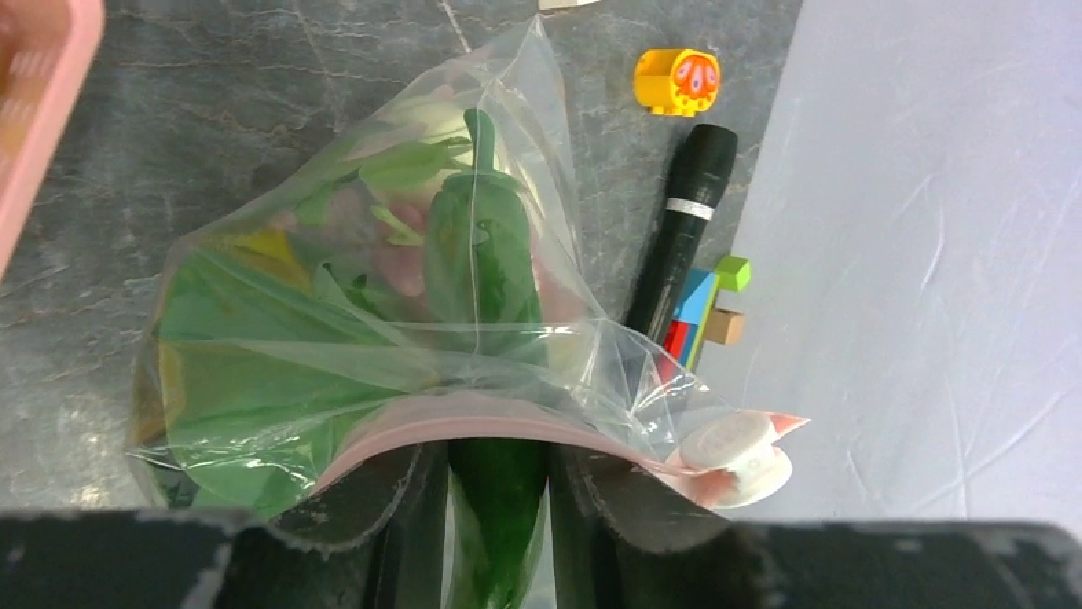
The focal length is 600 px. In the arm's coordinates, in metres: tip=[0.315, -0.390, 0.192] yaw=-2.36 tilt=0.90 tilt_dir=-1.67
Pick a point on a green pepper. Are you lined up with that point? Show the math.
Green pepper: at (492, 457)
Where the gripper would land, going straight down: (228, 274)
Gap right in the image: about -0.018 m (as if seen from straight overhead; perspective puts the point's pixel right of the landing spot)
Gap up in the image: about 0.001 m
Image right, in the arm's axes = (cos(yaw), sin(yaw)) = (cos(-2.36), sin(-2.36)) = (-0.710, -0.704)
Image up, in the arm's axes = (-sin(yaw), cos(yaw)) = (0.704, -0.710)
Move = gap right * image right + gap up * image up = -0.018 * (-0.710, -0.704) + 0.001 * (0.704, -0.710) = (0.013, 0.012) m
New position = tip + move = (0.315, -0.390) + (0.013, 0.012) = (0.328, -0.378) m
Distance to move = sqrt(0.013^2 + 0.012^2) = 0.018 m
Lined up (within 0.02 m)? 0.018 < 0.02, so yes
